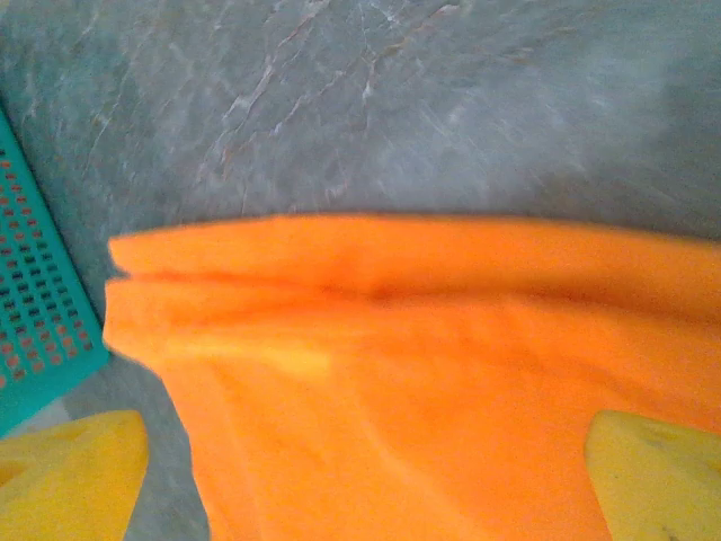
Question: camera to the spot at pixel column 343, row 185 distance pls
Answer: The camera is 19.1cm from the spot at pixel column 343, row 185.

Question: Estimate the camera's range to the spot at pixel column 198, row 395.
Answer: 28.3cm from the camera.

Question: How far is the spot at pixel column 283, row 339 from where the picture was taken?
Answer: I'd estimate 20.5cm.

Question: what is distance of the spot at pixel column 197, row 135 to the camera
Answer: The camera is 24.0cm from the spot at pixel column 197, row 135.

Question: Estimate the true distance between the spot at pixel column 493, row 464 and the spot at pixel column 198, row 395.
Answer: It comes to 19.6cm.

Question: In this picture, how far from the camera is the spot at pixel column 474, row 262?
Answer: It's 15.6cm away.

